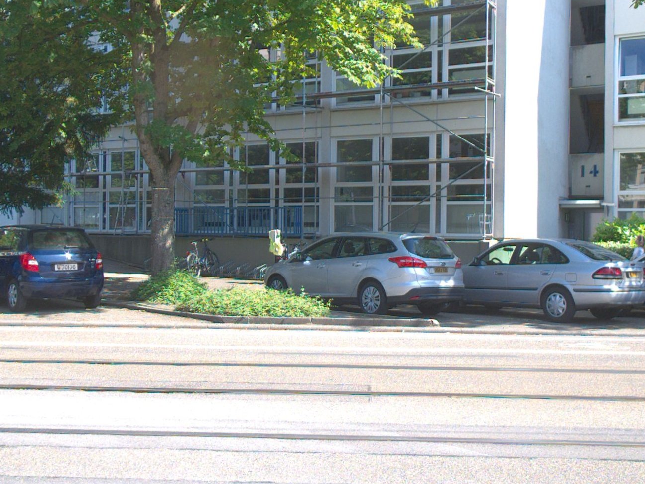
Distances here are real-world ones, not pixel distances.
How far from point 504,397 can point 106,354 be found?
4.80 meters

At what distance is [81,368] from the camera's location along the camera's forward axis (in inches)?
334

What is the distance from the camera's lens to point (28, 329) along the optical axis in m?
12.4

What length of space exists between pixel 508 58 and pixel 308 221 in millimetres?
7802

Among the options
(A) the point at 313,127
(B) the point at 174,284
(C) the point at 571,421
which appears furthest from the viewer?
(A) the point at 313,127

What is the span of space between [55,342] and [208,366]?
312cm

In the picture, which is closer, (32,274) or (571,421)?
(571,421)

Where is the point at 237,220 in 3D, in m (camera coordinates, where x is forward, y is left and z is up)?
(26.60, 2.80, 0.70)

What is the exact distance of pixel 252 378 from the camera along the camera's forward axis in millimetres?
7995

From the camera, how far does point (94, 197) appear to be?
29.8 m

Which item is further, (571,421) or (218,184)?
(218,184)

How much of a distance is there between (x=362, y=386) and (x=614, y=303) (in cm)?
746

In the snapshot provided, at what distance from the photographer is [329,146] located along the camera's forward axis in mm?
24725

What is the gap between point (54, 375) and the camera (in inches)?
322

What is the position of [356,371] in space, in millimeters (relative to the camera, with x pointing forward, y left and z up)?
(8389, -360, -1284)

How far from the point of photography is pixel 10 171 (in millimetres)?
22673

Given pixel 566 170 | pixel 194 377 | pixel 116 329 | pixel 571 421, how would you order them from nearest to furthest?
pixel 571 421, pixel 194 377, pixel 116 329, pixel 566 170

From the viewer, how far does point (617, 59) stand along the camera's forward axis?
27.3m

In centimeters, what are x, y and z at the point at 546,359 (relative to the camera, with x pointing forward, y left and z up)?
(923, -258, -129)

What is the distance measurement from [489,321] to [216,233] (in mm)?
14751

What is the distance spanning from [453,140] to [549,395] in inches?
756

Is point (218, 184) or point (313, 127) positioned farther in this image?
point (218, 184)

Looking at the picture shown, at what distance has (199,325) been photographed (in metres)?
12.7
